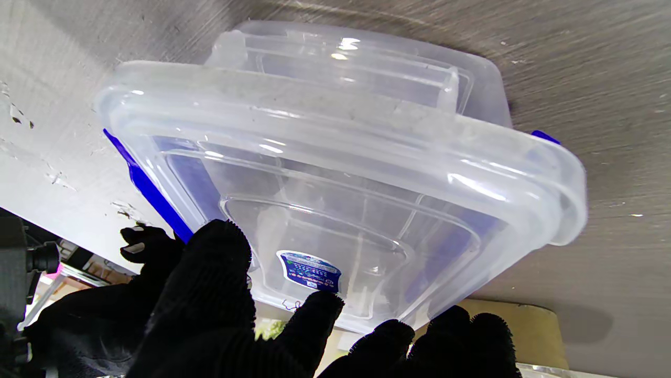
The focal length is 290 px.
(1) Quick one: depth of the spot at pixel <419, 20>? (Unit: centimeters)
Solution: 10.6
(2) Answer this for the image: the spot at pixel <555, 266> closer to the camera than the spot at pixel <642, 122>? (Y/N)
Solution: N
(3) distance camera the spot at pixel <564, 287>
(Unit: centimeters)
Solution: 22.5
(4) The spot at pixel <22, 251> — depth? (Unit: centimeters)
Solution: 13.3
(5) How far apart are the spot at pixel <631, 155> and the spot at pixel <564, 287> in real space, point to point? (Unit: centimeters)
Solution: 14.6
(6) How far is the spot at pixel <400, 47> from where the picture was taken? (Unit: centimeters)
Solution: 10.8
